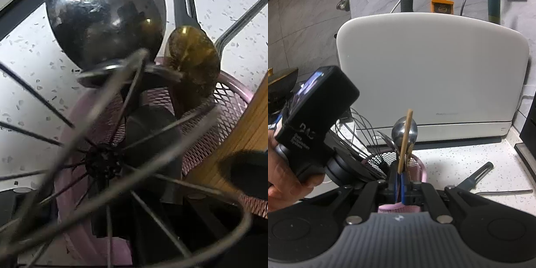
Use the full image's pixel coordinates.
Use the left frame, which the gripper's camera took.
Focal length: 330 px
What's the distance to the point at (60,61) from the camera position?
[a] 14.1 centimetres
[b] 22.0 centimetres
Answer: b
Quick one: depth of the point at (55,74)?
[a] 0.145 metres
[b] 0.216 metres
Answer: b
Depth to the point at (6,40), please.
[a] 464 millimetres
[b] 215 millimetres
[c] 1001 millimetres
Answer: b
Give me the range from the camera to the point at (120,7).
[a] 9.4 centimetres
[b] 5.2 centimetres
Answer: a
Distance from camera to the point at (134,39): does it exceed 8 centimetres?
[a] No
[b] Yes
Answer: b
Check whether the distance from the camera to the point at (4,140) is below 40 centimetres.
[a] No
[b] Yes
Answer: b
